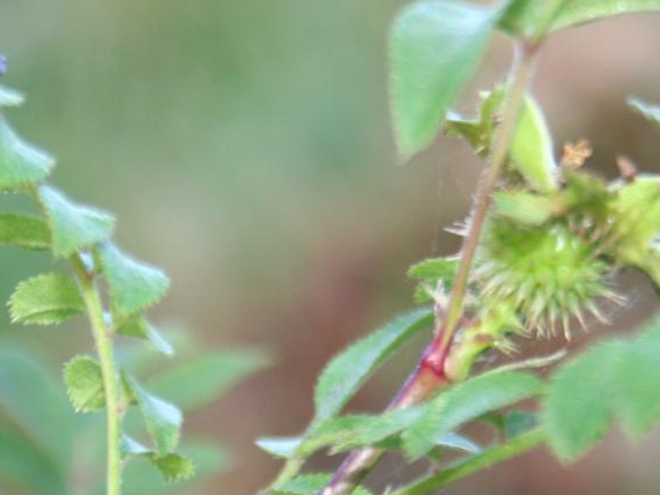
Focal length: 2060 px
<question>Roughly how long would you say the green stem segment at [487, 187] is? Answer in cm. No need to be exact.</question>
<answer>3</answer>
